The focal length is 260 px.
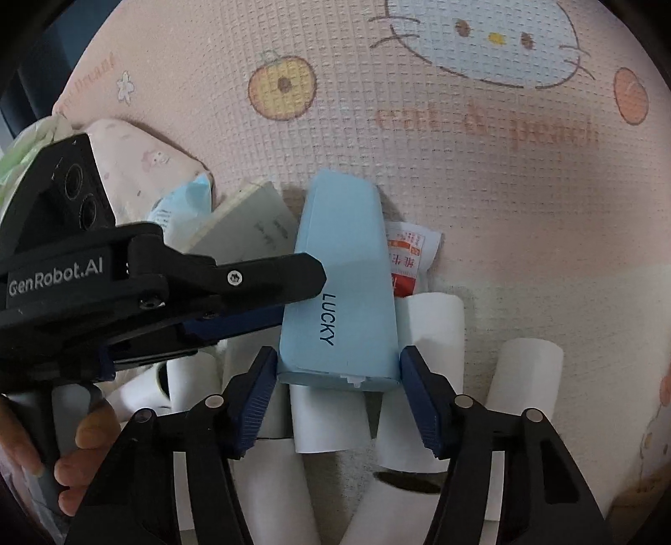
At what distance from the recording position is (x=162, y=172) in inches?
9.24

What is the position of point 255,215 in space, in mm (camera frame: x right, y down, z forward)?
(-63, -53, 193)

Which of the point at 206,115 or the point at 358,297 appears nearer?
the point at 358,297

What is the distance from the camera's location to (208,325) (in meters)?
0.116

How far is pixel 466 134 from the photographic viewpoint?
159 millimetres

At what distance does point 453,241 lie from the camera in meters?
0.188

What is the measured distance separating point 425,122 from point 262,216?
0.149 m

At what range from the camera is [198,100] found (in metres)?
0.194

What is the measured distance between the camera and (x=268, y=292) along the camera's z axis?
9.2 centimetres

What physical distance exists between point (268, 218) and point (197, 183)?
0.254 ft

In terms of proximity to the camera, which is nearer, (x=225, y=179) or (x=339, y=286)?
(x=339, y=286)

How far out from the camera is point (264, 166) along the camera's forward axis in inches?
8.72

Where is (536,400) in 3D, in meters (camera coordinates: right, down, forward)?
(0.102, 0.059, 0.091)

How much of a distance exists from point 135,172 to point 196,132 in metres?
0.090

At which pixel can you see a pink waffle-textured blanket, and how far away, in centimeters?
(482, 201), 18.0 centimeters

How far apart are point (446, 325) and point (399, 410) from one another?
51 millimetres

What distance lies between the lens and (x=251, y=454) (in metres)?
0.116
